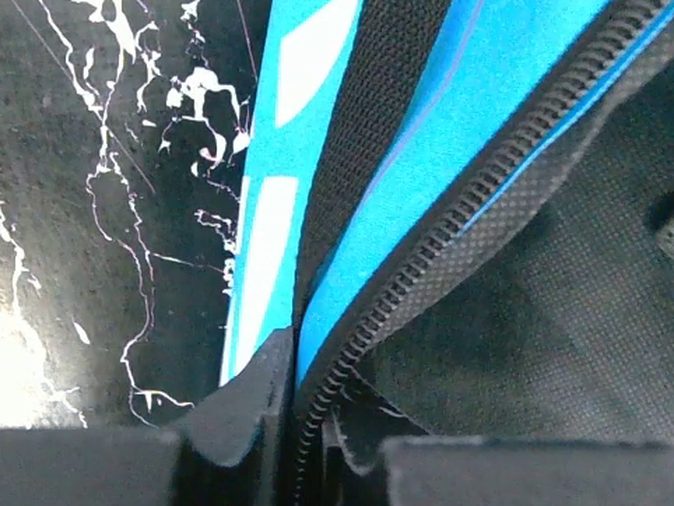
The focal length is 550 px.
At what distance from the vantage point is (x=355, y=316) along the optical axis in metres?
0.09

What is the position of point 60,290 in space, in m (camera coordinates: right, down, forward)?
(-0.115, 0.015, 0.220)

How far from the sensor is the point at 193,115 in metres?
0.23

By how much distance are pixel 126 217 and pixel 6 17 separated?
8.7 cm

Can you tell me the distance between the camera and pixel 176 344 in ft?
0.79

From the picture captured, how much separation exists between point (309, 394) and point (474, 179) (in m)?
0.04

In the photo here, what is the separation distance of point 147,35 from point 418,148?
0.560 feet

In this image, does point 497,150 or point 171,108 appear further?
point 171,108

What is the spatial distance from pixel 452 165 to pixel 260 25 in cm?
18.2

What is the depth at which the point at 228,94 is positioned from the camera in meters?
0.24

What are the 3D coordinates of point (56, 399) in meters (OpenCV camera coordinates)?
(-0.119, 0.062, 0.223)

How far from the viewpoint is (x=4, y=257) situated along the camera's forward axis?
0.21m

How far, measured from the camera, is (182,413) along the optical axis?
8.5cm

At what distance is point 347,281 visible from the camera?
102 millimetres

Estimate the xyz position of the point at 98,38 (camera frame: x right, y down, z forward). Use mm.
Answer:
(-96, -87, 217)

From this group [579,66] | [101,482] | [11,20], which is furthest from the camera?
[11,20]

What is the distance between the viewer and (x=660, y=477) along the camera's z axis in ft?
0.11

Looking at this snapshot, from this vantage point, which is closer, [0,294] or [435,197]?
[435,197]

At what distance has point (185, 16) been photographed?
0.23 meters

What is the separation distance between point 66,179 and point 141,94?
4.7cm

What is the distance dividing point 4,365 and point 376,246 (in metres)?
0.19

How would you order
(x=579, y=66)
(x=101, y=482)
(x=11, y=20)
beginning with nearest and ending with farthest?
1. (x=101, y=482)
2. (x=579, y=66)
3. (x=11, y=20)
